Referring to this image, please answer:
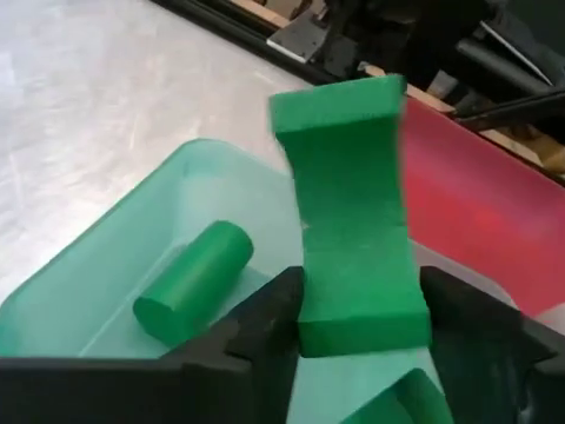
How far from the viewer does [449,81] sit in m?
0.715

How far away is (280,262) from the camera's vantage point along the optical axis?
0.227 metres

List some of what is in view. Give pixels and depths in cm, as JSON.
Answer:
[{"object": "green cylinder", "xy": [193, 283], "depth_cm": 17.3}, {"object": "waisted green block", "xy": [349, 224], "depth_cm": 9.6}]

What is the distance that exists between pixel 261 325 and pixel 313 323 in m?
0.022

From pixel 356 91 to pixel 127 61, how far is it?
316 millimetres

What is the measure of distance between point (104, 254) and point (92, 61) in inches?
9.42

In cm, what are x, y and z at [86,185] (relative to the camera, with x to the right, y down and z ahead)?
(-11.4, -1.5, 23.3)

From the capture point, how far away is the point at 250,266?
22.8 centimetres

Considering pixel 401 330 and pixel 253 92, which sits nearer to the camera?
pixel 401 330

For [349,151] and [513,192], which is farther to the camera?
[513,192]

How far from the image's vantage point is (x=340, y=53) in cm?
42.4

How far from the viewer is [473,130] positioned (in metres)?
0.429

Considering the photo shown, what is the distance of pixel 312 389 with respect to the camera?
188 mm

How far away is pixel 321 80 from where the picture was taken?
44.1cm

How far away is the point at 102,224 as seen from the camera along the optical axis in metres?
0.142

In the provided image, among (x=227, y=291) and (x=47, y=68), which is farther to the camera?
(x=47, y=68)

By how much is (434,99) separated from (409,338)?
1.770 feet

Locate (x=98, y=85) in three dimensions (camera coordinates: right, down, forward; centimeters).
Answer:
(-14.0, -9.7, 30.4)
